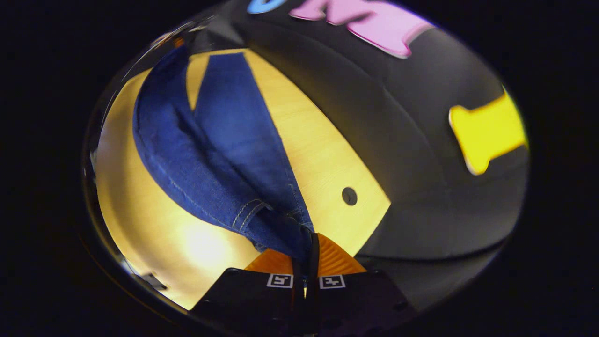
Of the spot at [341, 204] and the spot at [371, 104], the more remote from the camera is the spot at [341, 204].
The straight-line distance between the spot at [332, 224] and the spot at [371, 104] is 29.7 cm.
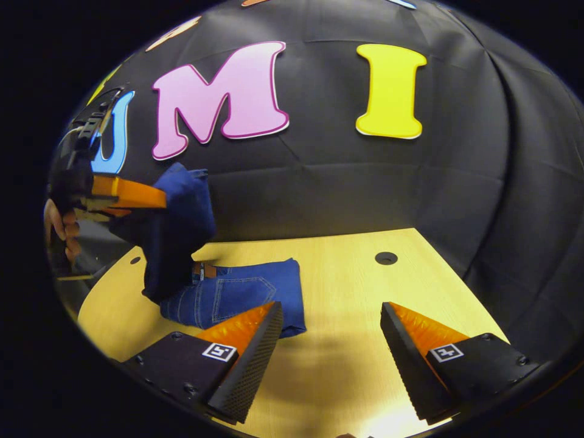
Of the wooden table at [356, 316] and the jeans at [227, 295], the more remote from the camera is the jeans.
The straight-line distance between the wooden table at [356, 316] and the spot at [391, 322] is 22.2 cm.
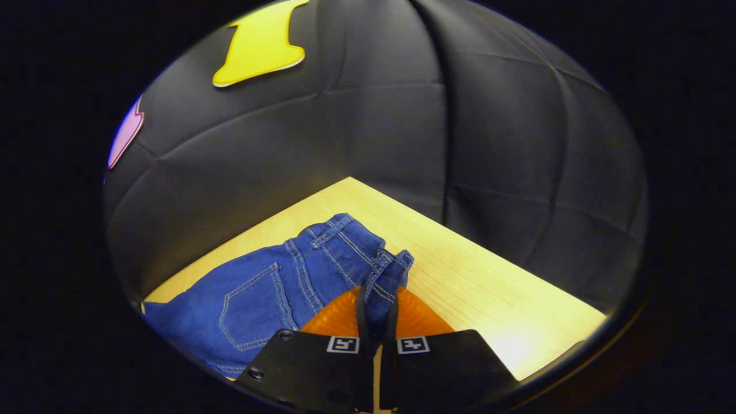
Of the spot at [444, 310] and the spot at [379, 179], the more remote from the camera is the spot at [379, 179].
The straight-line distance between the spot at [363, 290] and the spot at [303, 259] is 8.9 cm.
